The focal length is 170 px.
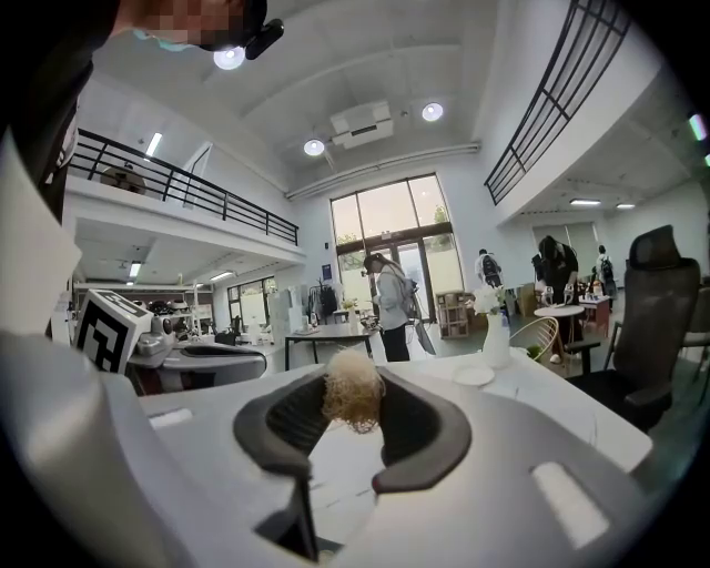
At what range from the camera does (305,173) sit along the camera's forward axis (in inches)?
192.04

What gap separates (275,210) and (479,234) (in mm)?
5608

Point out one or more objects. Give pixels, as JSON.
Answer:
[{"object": "brush", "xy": [354, 392]}]

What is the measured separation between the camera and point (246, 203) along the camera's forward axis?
3.338 metres

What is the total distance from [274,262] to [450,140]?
21.443 feet

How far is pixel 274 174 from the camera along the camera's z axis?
4.200 metres

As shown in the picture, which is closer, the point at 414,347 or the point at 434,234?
the point at 414,347

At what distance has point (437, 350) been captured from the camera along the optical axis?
251.6cm

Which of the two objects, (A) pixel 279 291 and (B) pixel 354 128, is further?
(A) pixel 279 291

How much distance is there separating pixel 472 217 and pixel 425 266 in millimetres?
1807

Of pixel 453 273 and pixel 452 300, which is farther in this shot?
pixel 453 273

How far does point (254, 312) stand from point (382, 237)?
5266 millimetres

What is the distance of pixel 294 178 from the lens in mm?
4993

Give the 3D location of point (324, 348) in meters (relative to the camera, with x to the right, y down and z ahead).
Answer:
(-0.724, 1.473, 3.602)

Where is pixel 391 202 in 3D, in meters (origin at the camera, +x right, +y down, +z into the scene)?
(1.011, -2.388, 4.586)

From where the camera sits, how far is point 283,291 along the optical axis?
4.843 m

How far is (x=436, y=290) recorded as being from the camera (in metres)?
4.185

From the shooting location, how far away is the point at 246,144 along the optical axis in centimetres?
311.0
